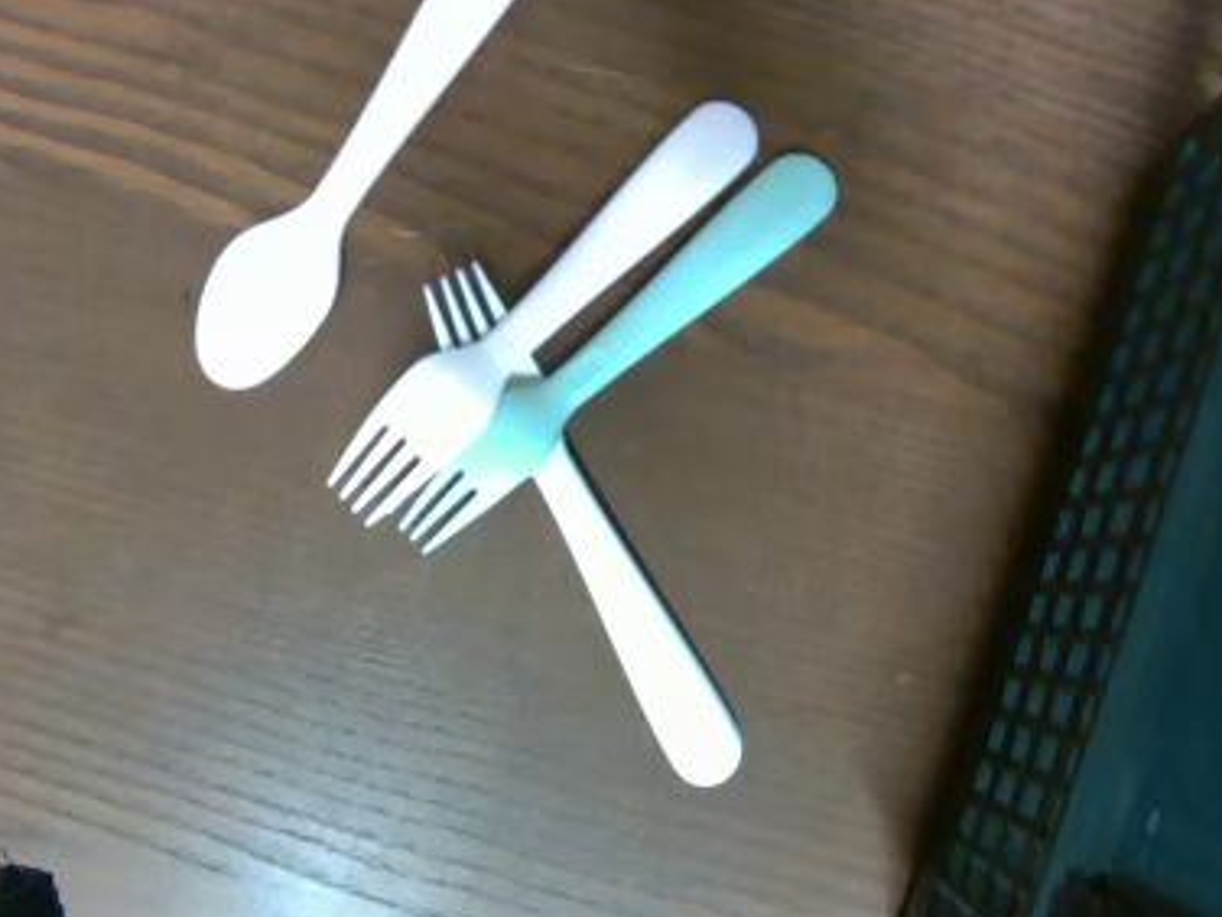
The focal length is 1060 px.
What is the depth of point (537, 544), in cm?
30.3
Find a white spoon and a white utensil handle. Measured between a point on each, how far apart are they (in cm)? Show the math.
White spoon: at (268, 294), depth ~ 29.5 cm
White utensil handle: at (674, 684), depth ~ 30.5 cm
Gap across the image ~ 15.9 cm
Depth gap = 30.5 - 29.5 = 1.0 cm
Straight-line distance = sqrt(gap across the image**2 + depth gap**2) = sqrt(15.9**2 + 1.0**2) = 15.9 cm
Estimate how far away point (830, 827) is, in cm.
30.8
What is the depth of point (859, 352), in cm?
30.8
